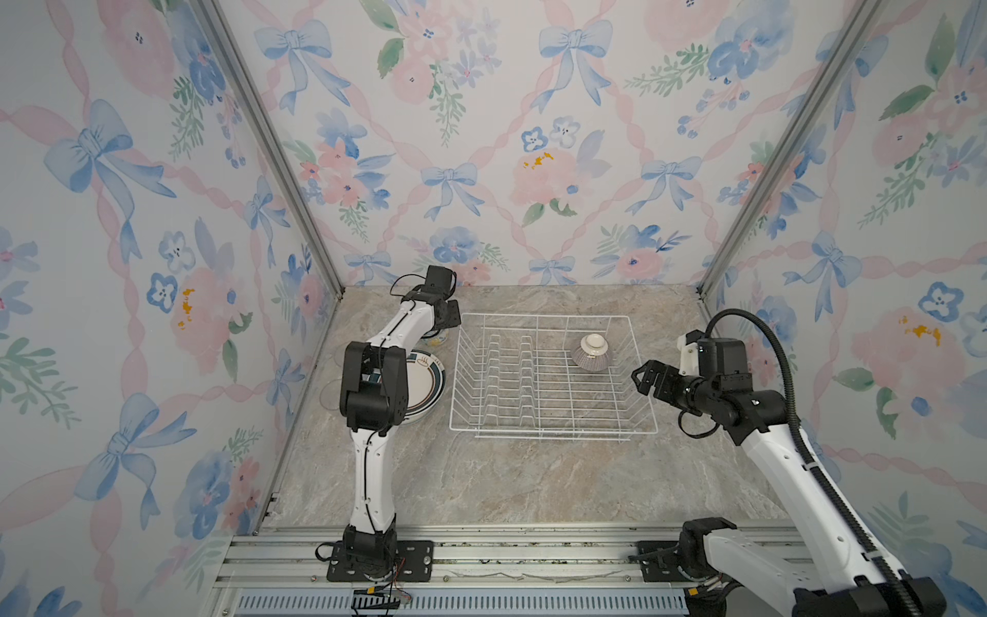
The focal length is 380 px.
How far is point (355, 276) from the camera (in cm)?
123.0
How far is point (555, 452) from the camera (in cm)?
90.0
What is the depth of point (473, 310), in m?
1.174
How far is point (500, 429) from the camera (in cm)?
93.1
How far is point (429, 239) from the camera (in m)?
1.123
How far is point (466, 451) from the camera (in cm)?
90.1
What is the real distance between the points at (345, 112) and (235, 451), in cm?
76.1
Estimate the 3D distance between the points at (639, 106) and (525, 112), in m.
0.251
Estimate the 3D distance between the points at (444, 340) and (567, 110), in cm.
63.7
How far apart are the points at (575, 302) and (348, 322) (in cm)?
69.1
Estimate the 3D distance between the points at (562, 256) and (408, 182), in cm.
48.9
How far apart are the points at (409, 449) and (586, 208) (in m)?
0.771
